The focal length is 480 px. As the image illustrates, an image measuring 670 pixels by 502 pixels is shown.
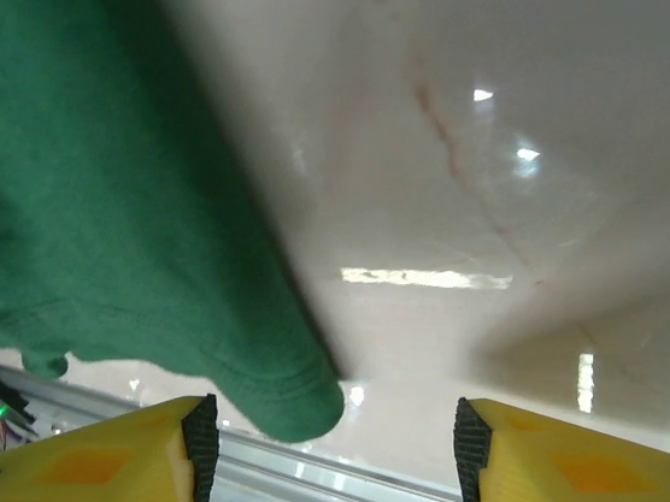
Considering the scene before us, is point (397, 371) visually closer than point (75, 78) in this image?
No

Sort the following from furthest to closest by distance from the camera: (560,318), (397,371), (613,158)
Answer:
1. (397,371)
2. (560,318)
3. (613,158)

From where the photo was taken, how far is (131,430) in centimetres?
7.4

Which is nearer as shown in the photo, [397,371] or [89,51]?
[89,51]

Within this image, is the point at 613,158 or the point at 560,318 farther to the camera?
the point at 560,318

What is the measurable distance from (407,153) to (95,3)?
45 millimetres

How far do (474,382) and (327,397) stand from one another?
0.109ft

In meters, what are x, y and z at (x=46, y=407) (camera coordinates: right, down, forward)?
(-0.188, 0.102, 0.304)

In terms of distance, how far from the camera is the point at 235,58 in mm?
65

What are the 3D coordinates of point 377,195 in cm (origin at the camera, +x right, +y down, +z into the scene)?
(0.7, -0.8, 7.3)

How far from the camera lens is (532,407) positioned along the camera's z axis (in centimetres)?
9.6

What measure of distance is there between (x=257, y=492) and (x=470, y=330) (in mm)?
193

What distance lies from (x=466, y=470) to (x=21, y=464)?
7.3 centimetres

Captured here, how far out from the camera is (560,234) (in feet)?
0.213

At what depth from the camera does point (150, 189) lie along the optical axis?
0.075m

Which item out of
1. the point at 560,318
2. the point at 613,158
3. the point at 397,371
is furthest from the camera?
the point at 397,371

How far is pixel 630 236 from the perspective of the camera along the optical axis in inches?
2.40

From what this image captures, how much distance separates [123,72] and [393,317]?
0.204 feet

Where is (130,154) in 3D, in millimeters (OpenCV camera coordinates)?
(-31, -15, 72)

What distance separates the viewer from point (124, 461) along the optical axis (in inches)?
2.65

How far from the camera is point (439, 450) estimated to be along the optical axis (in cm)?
12.7

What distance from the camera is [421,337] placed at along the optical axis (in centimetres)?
9.4

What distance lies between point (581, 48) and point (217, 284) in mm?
66
